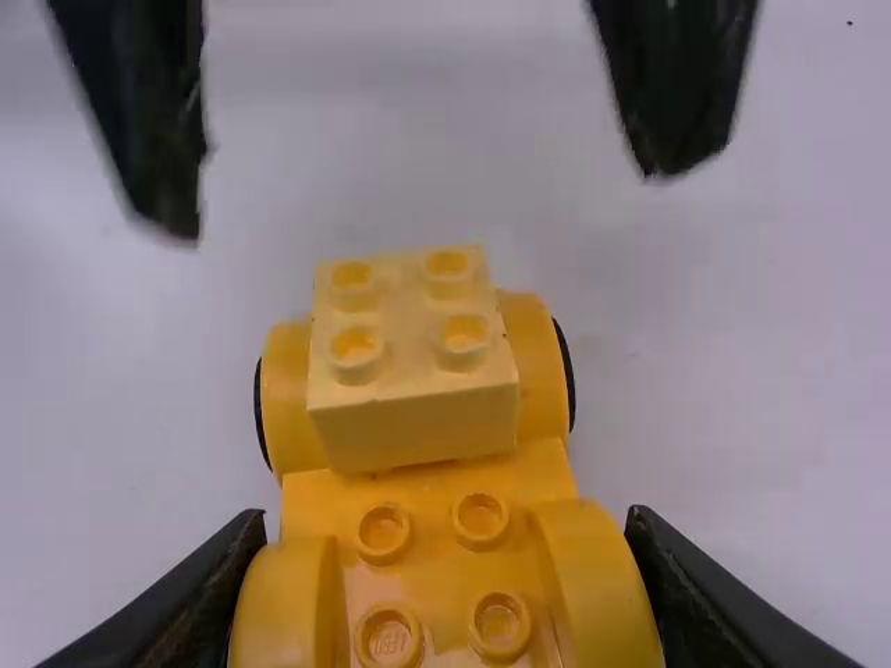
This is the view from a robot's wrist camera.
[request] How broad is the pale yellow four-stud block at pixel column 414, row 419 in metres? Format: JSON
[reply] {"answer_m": 0.03}
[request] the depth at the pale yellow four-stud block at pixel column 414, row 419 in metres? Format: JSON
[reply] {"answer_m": 0.09}
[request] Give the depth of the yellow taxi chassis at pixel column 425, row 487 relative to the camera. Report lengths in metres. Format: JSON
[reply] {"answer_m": 0.09}
